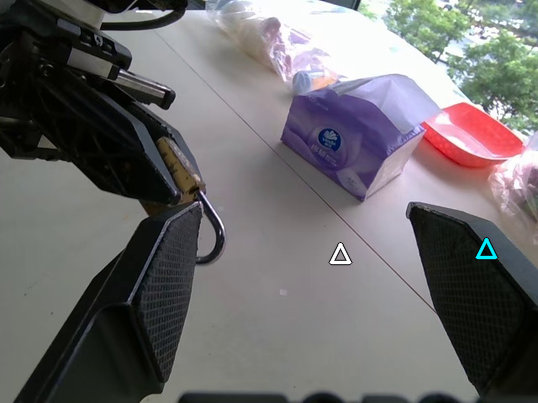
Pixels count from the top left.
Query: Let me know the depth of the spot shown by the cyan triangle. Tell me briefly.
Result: 2.7 inches, roughly.
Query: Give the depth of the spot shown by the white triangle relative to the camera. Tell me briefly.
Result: Estimated at 11.2 inches.
